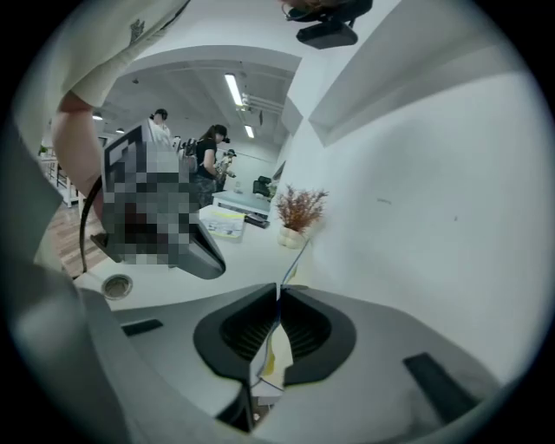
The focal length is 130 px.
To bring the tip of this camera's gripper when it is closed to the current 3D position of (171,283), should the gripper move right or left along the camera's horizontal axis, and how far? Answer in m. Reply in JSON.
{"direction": "left", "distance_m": 0.211}

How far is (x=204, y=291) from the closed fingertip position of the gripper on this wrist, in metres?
0.204

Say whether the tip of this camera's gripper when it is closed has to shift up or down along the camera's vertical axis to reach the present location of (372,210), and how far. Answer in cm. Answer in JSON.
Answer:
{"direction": "up", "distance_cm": 8.2}

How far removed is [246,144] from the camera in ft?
15.621

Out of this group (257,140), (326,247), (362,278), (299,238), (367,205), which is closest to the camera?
(362,278)

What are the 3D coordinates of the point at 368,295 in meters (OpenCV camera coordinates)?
(0.206, 0.170, 0.243)

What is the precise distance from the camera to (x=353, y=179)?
0.417m

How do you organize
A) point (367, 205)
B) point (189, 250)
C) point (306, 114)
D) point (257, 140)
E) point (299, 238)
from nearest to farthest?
point (189, 250)
point (367, 205)
point (299, 238)
point (306, 114)
point (257, 140)

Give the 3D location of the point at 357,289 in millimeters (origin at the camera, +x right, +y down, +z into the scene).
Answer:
(199, 172, 281)

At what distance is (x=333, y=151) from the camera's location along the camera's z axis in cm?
61.9

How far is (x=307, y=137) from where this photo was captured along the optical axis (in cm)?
73.2

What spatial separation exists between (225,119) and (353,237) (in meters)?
5.619

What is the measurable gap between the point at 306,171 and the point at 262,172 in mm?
4764

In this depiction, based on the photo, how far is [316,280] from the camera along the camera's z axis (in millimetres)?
372

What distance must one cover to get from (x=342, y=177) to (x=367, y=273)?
1.231ft

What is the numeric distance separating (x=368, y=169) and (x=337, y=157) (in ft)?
0.850

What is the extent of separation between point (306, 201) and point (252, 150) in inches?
209.32

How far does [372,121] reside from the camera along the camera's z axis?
0.339m

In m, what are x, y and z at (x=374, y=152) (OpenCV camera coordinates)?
(0.296, -0.215, 0.328)

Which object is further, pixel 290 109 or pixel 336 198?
pixel 290 109

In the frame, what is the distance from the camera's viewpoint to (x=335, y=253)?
1.381 ft

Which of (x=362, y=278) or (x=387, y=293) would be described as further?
(x=362, y=278)

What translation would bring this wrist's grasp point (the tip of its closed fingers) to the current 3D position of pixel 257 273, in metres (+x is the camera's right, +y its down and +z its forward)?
(-0.051, 0.087, 0.227)

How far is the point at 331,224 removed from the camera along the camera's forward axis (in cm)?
49.3

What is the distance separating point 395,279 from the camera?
7.67 inches

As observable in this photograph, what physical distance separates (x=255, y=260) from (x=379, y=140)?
21.14 inches

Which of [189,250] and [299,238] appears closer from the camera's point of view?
[189,250]
